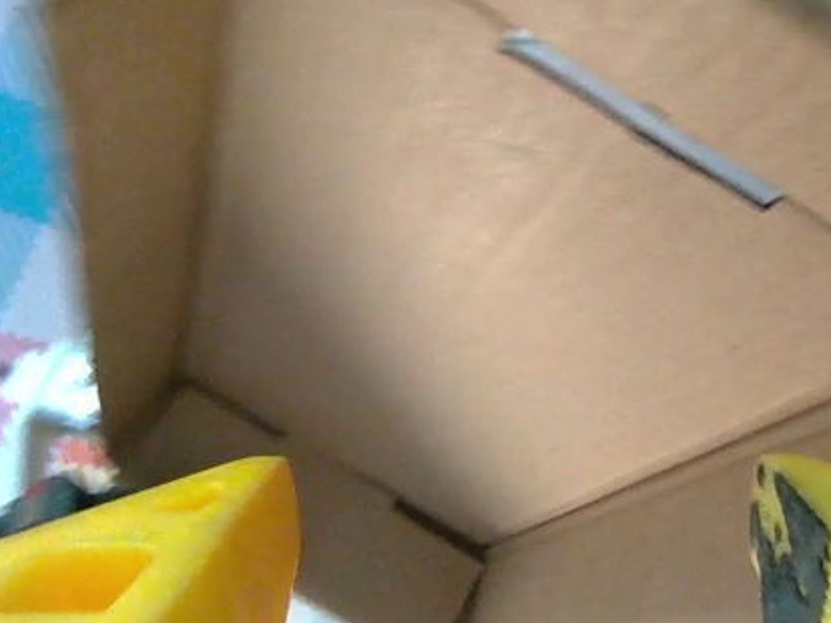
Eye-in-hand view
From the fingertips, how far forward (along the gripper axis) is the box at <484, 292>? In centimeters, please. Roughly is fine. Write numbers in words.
Ten centimetres.
